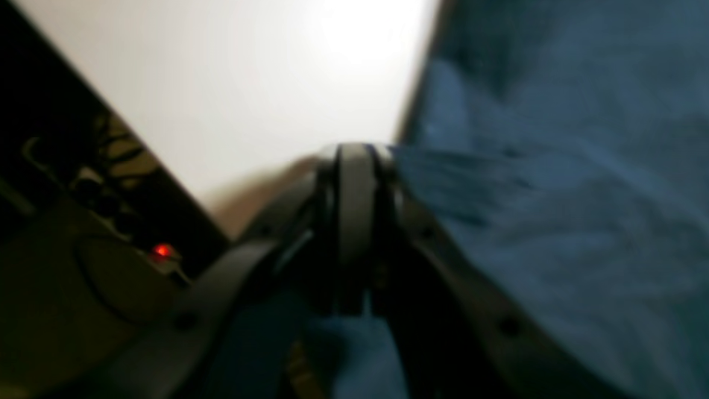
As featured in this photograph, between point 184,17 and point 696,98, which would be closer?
point 184,17

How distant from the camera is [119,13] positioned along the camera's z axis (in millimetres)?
103

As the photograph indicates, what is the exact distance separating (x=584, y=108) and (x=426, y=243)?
0.123m

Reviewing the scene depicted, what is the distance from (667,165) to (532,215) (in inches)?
3.37

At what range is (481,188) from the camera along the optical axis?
0.151 metres

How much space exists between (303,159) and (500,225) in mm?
83

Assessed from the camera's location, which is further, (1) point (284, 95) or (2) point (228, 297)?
(1) point (284, 95)

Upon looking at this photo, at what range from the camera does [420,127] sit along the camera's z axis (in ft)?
0.454

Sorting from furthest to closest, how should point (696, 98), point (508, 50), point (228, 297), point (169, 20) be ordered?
point (696, 98) → point (508, 50) → point (169, 20) → point (228, 297)

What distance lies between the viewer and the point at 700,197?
0.208 meters

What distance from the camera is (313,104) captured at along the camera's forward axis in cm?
12.8

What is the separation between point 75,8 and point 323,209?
81 millimetres

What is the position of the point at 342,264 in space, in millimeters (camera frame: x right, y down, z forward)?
(-3, 16, 100)

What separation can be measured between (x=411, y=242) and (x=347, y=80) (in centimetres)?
6.8

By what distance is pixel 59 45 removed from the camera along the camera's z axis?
0.325 feet

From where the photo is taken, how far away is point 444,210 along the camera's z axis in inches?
5.83

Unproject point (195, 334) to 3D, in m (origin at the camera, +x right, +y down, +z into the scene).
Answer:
(-0.024, 0.020, 0.061)

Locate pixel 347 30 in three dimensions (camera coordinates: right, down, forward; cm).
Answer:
(-0.2, -5.4, 12.9)

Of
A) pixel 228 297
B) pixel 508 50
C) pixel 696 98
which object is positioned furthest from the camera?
pixel 696 98

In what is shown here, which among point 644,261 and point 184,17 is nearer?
point 184,17

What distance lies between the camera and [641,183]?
0.188m

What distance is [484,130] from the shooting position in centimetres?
14.7

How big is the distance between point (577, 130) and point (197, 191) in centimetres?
14.8
